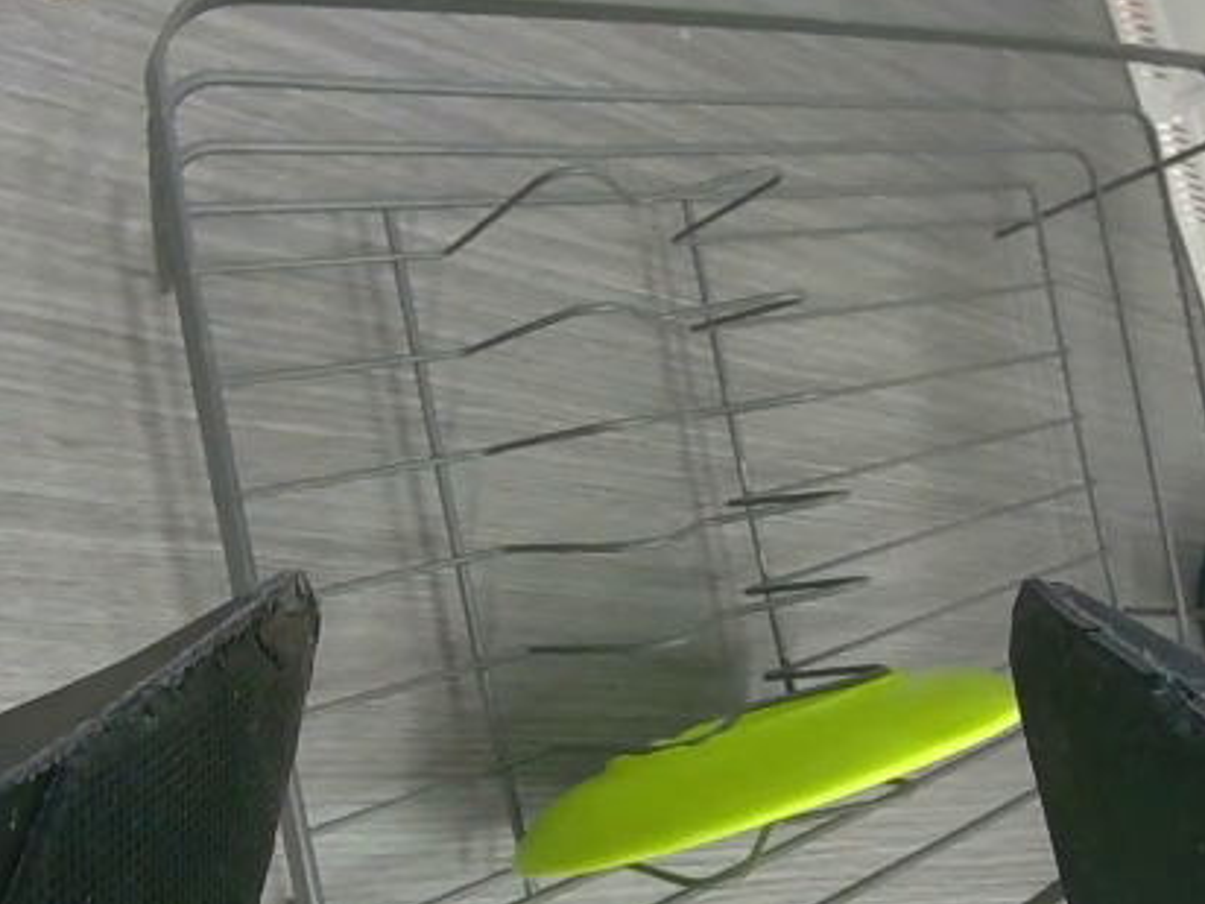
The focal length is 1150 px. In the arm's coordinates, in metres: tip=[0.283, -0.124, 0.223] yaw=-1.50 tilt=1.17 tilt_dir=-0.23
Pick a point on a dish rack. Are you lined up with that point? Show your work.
Dish rack: pixel (671, 367)
Spot straight below the gripper: (248, 648)
Error right in the picture ≈ 0.137 m
Error up in the picture ≈ 0.102 m
Picture right, in the arm's axes = (cos(yaw), sin(yaw)) = (cos(-1.50), sin(-1.50)) = (0.071, -0.997)
Picture up, in the arm's axes = (-sin(yaw), cos(yaw)) = (0.997, 0.071)
Move = error right · picture right + error up · picture up = 0.137 · (0.071, -0.997) + 0.102 · (0.997, 0.071) = (0.111, -0.129) m
New position = tip + move = (0.283, -0.124) + (0.111, -0.129) = (0.394, -0.253) m
Length of the move = √(0.111² + (-0.129)²) = 0.170 m
Lined up (within 0.02 m)? 0.170 ≥ 0.02, so no
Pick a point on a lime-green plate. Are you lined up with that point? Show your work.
Lime-green plate: pixel (811, 750)
Spot straight below the gripper: (248, 648)
Error right in the picture ≈ 0.092 m
Error up in the picture ≈ -0.025 m
Picture right, in the arm's axes = (cos(yaw), sin(yaw)) = (cos(-1.50), sin(-1.50)) = (0.071, -0.997)
Picture up, in the arm's axes = (-sin(yaw), cos(yaw)) = (0.997, 0.071)
Move = error right · picture right + error up · picture up = 0.092 · (0.071, -0.997) + (-0.025) · (0.997, 0.071) = (-0.018, -0.093) m
New position = tip + move = (0.283, -0.124) + (-0.018, -0.093) = (0.265, -0.217) m
Length of the move = √((-0.018)² + (-0.093)²) = 0.095 m
Lined up (within 0.02 m)? 0.095 ≥ 0.02, so no
